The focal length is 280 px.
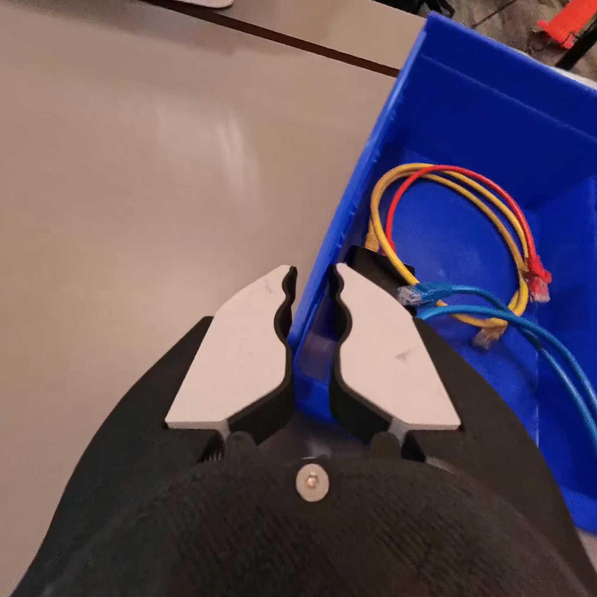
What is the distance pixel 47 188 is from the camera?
0.210 m

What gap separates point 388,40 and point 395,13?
8.1 cm

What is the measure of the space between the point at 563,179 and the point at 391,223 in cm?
18.4

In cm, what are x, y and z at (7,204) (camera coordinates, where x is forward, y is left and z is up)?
(20.1, 19.8, 6.5)

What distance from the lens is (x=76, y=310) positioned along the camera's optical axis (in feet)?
0.607

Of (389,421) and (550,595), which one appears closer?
(550,595)

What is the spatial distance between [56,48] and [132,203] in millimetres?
185

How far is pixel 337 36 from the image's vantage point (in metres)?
0.346

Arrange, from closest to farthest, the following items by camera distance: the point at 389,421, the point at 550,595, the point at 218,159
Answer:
the point at 550,595
the point at 389,421
the point at 218,159

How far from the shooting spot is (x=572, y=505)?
0.146 metres

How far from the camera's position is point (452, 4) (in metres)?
2.047

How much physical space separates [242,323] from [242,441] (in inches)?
1.53

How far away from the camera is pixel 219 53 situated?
0.967 ft

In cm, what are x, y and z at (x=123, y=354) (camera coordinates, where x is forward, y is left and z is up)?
(18.1, 10.6, -3.4)

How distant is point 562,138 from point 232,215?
29.3 centimetres

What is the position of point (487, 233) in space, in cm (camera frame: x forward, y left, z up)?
(26.4, -18.5, 6.4)

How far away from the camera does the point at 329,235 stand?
0.136 m

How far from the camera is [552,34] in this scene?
2033 mm

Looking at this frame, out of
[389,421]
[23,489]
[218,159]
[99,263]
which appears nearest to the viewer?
[389,421]

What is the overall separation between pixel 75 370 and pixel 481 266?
31.5cm

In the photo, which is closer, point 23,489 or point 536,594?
point 536,594

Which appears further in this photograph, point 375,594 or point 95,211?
point 95,211

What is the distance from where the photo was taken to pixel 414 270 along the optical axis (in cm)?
23.7
